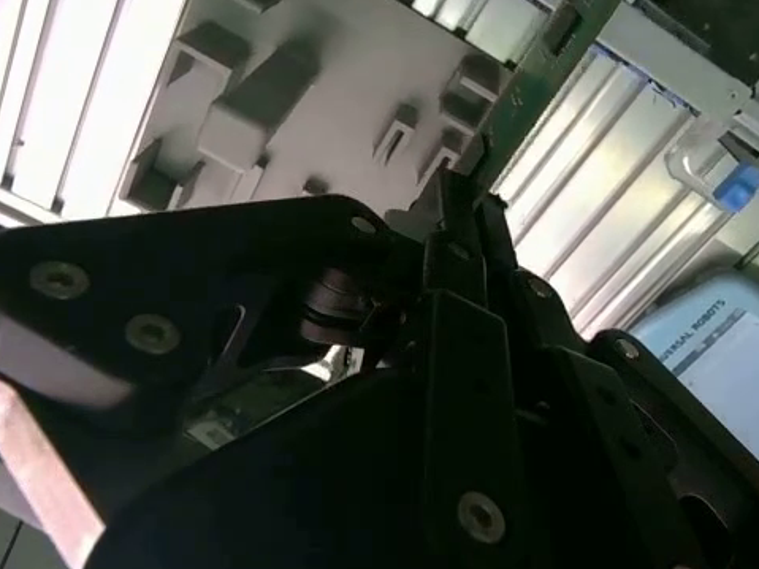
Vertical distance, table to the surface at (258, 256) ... 34 centimeters
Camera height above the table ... 42 centimeters
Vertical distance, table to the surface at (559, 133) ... 0 centimeters
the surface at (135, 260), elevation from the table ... 35 centimeters
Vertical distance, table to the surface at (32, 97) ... 0 centimeters
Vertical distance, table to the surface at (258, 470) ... 37 centimeters
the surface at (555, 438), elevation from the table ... 35 centimeters
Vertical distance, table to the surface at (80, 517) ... 38 centimeters
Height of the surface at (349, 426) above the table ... 36 centimeters
